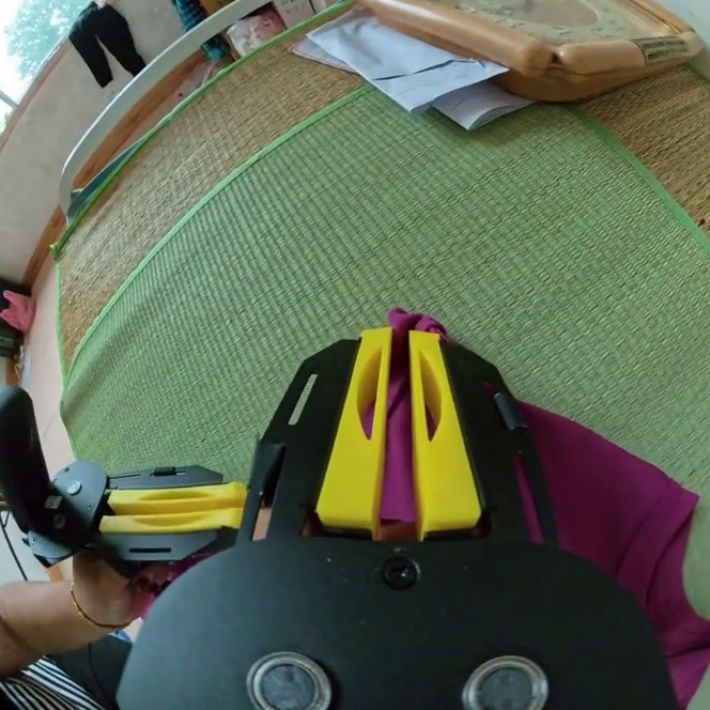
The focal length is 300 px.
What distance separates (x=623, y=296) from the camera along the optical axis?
0.204 meters

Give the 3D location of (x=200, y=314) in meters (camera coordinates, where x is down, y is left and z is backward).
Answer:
(-0.048, 0.194, -0.351)

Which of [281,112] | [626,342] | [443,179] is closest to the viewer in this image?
[626,342]

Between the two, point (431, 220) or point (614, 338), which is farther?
point (431, 220)

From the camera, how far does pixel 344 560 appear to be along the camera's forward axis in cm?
4.9

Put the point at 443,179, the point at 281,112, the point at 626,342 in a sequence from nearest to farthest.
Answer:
the point at 626,342 < the point at 443,179 < the point at 281,112

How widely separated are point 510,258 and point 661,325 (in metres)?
0.168

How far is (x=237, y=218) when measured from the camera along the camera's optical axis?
353 mm

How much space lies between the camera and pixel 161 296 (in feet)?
1.243

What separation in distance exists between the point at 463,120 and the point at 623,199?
195mm

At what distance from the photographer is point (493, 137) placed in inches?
10.21

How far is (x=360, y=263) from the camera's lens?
0.960ft

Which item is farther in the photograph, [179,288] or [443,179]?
[179,288]

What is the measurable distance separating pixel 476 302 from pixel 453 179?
138 mm

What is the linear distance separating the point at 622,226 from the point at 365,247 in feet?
0.889

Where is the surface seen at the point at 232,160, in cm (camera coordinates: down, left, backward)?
(-28.4, 19.2, -37.8)

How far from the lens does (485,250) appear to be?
254 millimetres

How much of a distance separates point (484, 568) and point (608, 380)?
25.6cm

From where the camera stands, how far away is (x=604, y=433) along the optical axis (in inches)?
7.83

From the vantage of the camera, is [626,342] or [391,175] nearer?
[626,342]

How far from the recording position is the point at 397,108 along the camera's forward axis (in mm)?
303

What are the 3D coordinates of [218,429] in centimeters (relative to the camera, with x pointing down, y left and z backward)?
(8.5, 15.7, -32.4)

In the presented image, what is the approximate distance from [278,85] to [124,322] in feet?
1.517
